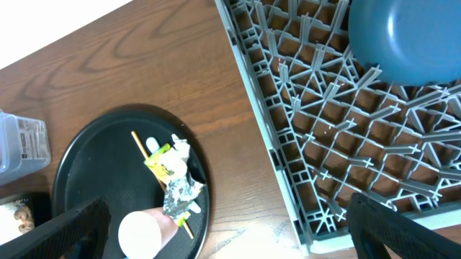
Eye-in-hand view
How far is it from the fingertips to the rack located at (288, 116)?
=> 31.9 centimetres
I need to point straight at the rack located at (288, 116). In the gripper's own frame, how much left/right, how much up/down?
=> Right by 9.9 centimetres, down by 7.3 centimetres
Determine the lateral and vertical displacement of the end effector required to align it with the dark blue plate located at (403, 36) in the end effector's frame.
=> Right by 20.5 centimetres, up by 5.7 centimetres
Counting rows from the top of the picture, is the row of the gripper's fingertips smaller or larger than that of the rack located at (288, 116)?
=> Larger
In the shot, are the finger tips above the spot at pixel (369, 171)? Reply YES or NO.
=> NO
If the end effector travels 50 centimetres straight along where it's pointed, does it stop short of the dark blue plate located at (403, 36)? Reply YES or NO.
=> NO
